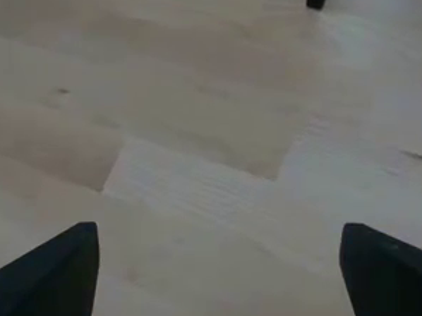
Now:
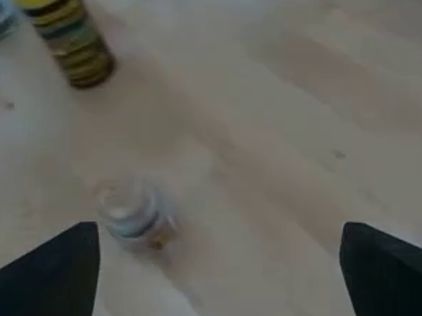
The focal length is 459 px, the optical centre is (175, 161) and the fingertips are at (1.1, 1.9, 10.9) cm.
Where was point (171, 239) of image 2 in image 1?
out of view
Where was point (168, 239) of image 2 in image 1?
out of view
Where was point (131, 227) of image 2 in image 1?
out of view
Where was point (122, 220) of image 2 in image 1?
out of view
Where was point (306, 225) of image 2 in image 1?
[54, 170]
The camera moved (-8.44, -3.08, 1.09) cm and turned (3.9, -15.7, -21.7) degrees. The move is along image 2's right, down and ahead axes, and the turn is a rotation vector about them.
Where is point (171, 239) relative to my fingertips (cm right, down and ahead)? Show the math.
In image 1: out of view, so can't triangulate
Depth ≈ 31.2 cm
Right of the camera = (x − centre x) × depth ÷ focal length = (171 − 175) × 31.2 ÷ 459 = -0.3 cm
Down from the camera = (y − centre y) × depth ÷ focal length = (239 − 161) × 31.2 ÷ 459 = 5.3 cm
From the fingertips = (right, down, depth) − fingertips = (-0.3, 5.3, 31.2) − (1.1, 1.9, 10.9) = (-1.4, 3.4, 20.3) cm
Between the fingers? no
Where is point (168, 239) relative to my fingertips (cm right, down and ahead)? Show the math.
In image 1: out of view, so can't triangulate
Depth ≈ 30.9 cm
Right of the camera = (x − centre x) × depth ÷ focal length = (168 − 175) × 30.9 ÷ 459 = -0.5 cm
Down from the camera = (y − centre y) × depth ÷ focal length = (239 − 161) × 30.9 ÷ 459 = 5.3 cm
From the fingertips = (right, down, depth) − fingertips = (-0.5, 5.3, 30.9) − (1.1, 1.9, 10.9) = (-1.6, 3.4, 20.0) cm
Between the fingers? no
